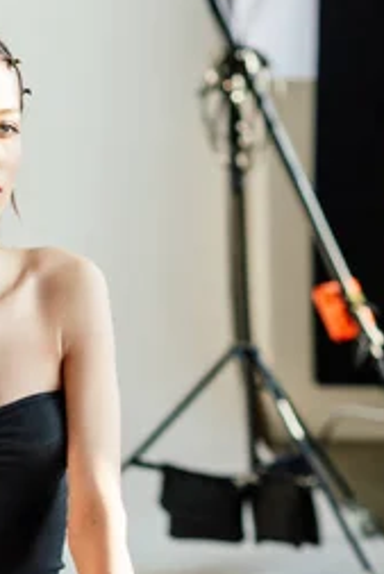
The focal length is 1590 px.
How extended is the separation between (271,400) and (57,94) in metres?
1.26

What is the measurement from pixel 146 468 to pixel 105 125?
0.50 meters

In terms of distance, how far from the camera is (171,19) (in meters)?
2.01

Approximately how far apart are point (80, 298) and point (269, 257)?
99.4 inches

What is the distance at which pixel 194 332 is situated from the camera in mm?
1780

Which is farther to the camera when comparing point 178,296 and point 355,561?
point 355,561

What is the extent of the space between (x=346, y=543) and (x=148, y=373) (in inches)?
57.4

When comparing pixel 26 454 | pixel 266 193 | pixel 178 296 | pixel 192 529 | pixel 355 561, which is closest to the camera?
pixel 26 454

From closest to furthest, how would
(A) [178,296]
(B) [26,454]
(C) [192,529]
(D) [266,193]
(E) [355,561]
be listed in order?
(B) [26,454], (A) [178,296], (C) [192,529], (E) [355,561], (D) [266,193]

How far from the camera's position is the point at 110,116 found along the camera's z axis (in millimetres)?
1711

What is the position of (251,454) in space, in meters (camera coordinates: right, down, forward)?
(0.09, 0.27, 2.55)

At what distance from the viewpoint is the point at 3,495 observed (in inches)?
51.9

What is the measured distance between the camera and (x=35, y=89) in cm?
130

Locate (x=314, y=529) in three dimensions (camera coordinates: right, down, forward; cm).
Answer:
(22, 44, 288)

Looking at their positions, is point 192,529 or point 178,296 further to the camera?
point 192,529

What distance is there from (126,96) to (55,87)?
1.56ft

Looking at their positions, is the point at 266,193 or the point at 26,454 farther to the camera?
the point at 266,193

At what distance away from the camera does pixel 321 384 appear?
150 inches

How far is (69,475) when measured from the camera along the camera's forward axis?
1.35m

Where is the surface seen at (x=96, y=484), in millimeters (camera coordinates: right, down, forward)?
(-81, 169, 1355)

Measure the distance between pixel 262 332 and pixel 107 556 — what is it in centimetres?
149

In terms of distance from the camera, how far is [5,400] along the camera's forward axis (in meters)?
1.31

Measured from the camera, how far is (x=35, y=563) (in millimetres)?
1334
